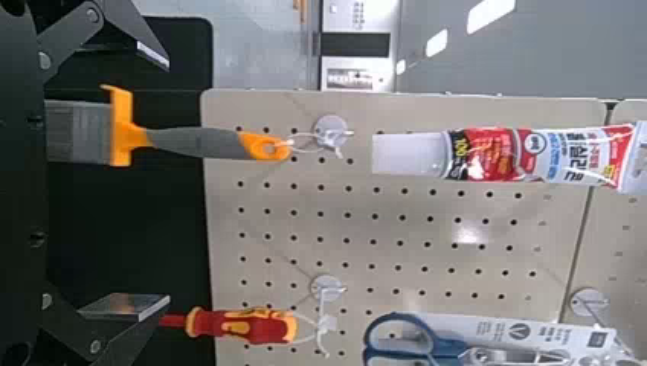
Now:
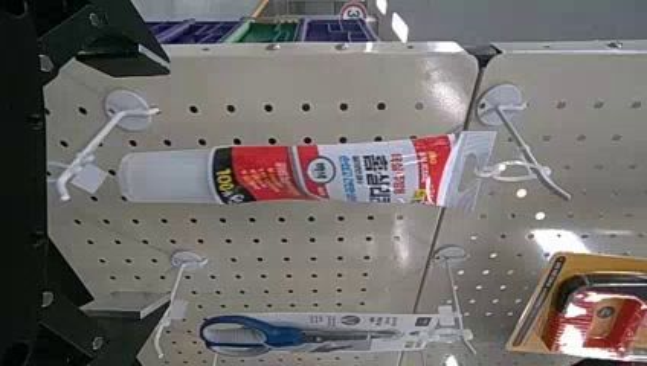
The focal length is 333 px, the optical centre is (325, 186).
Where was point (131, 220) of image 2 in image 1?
[290, 236]
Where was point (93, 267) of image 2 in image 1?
[232, 290]
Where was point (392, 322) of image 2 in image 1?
[564, 338]
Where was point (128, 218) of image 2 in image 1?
[288, 234]
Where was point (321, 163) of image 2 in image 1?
[535, 137]
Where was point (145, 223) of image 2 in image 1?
[301, 240]
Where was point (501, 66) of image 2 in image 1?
[626, 109]
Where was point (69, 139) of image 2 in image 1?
hidden
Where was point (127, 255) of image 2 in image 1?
[270, 277]
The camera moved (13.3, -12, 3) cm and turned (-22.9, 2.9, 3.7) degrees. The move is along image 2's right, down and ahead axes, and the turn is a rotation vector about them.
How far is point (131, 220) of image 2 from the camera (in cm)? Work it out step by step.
Match in image 1: (290, 236)
Lens distortion: small
With the camera's turn undone = (290, 236) rotated by (22.9, -2.9, -3.7) degrees = (271, 104)
Shift in x = 271 − 131 = 140 px
Pixels from centre = 271 − 325 = -54 px
Depth = (focal length × move right − pixels from centre × move ahead) ÷ shift = (333 × 13.3 − (-54) × 3) ÷ 140 = (4428.9 − (-162)) ÷ 140 = 4590.9 ÷ 140 = 32.8 cm
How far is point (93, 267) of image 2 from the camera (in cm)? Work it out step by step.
Match in image 1: (232, 290)
Lens distortion: small
With the camera's turn undone = (232, 290) rotated by (22.9, -2.9, -3.7) degrees = (220, 160)
Shift in x = 220 − 93 = 127 px
Pixels from centre = 220 − 325 = -105 px
Depth = (focal length × move right − pixels from centre × move ahead) ÷ shift = (333 × 13.3 − (-105) × 3) ÷ 127 = (4428.9 − (-315)) ÷ 127 = 4743.9 ÷ 127 = 37.4 cm
